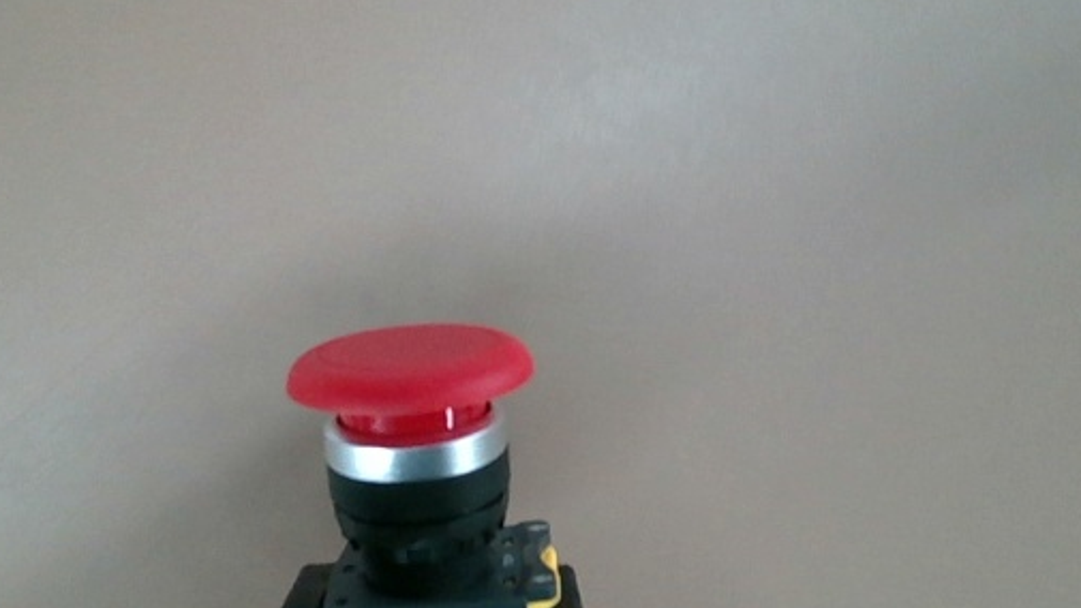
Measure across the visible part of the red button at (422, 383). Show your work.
Real size ≈ 4.1 cm
Opposite edges: (295, 398), (531, 372)
Size in pixels = sqrt((531 - 295)^2 + (398 - 372)^2) = 237 px
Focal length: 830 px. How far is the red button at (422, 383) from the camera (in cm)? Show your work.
Depth = focal length * real size / size in pixels = 830 * 4.1 / 237 = 14.4 cm
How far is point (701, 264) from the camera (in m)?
0.40
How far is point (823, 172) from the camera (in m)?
0.39
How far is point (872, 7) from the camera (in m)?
0.38
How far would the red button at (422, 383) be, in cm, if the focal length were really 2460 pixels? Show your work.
Depth = focal length * real size / size in pixels = 2460 * 4.1 / 237 = 42.6 cm
